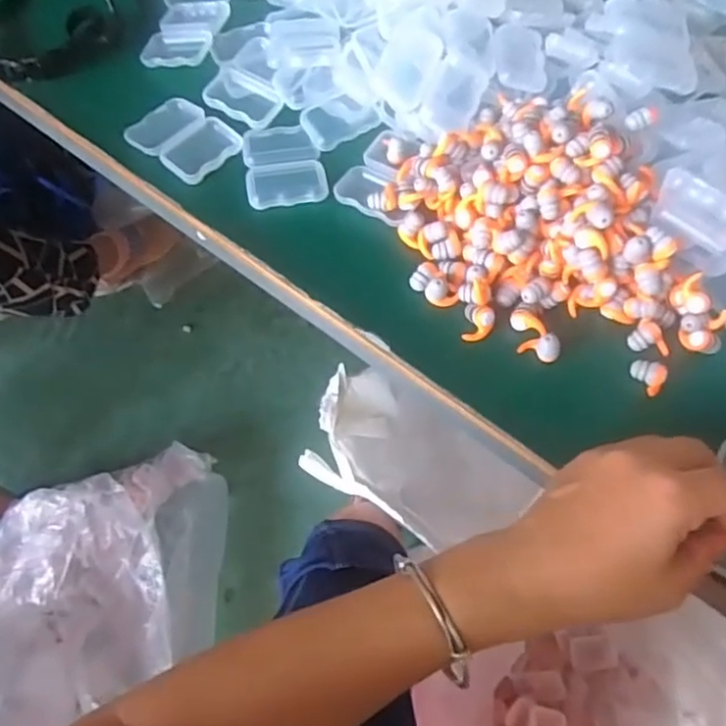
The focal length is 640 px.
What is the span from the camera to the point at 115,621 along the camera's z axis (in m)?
0.935

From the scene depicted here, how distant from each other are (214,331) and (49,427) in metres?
0.336

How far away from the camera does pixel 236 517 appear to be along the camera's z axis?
1028 mm

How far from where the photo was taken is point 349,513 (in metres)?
0.642

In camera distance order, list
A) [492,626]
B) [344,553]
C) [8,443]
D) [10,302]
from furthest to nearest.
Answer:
[8,443] > [10,302] > [344,553] > [492,626]

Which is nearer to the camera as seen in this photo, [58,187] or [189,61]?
[189,61]

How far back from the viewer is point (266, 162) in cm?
46.1

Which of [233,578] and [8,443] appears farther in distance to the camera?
[8,443]

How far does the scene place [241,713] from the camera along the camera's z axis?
0.886 ft

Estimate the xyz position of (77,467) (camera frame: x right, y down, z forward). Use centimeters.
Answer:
(-49.5, 18.1, 110.5)

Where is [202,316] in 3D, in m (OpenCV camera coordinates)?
(-0.313, -0.091, 1.247)

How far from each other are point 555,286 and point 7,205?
3.794 ft

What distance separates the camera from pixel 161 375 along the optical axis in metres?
1.199

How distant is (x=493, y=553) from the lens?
0.283 metres

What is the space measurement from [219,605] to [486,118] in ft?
2.658

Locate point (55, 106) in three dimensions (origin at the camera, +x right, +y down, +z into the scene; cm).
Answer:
(-24.8, -20.7, 51.5)

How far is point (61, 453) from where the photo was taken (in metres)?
1.109

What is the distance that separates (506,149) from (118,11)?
34.3cm

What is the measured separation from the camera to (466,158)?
0.442 meters

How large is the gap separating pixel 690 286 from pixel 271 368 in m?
0.921

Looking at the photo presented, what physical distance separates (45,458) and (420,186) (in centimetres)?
93.2

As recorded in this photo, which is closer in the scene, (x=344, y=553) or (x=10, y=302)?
(x=344, y=553)

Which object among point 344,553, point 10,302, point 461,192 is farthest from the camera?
point 10,302
